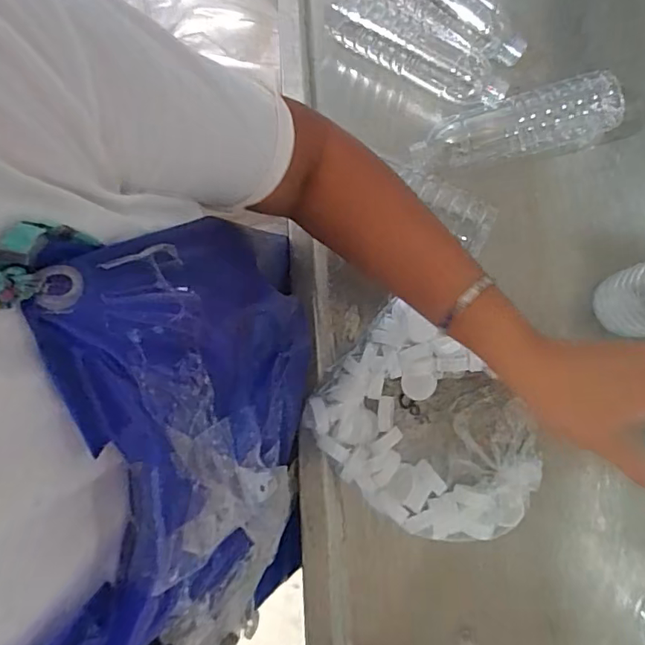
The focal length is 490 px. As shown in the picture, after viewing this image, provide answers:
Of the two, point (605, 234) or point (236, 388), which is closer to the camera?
point (236, 388)

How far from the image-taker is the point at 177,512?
21.8 cm

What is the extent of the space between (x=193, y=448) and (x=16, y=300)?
0.092 metres

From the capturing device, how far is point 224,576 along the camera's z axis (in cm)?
30.1

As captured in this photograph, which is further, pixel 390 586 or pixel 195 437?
pixel 390 586

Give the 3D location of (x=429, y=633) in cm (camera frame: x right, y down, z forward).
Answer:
(9.7, 25.7, 45.9)

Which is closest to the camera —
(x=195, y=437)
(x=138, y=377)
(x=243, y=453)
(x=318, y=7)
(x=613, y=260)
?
(x=138, y=377)

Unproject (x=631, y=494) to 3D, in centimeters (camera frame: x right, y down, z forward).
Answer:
(27.4, 14.7, 42.8)

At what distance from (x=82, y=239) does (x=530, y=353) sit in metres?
0.264

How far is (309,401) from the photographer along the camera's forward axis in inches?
18.14

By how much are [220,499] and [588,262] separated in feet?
1.295

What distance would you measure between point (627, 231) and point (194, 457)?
1.416 ft

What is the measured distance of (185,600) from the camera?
0.255 m

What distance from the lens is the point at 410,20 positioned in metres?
0.466

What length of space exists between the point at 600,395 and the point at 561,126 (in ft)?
0.947

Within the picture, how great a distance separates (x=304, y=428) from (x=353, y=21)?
1.346ft

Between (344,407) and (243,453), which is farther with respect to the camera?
(344,407)

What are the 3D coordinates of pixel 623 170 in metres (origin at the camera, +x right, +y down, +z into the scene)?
(0.311, -0.156, 0.451)

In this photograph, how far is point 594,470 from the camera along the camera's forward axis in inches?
17.49

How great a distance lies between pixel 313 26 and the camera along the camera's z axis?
1.679 feet

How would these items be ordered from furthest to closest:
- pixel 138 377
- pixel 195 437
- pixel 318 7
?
1. pixel 318 7
2. pixel 195 437
3. pixel 138 377

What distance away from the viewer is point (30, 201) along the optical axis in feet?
0.598

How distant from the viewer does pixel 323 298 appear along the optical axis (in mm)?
497
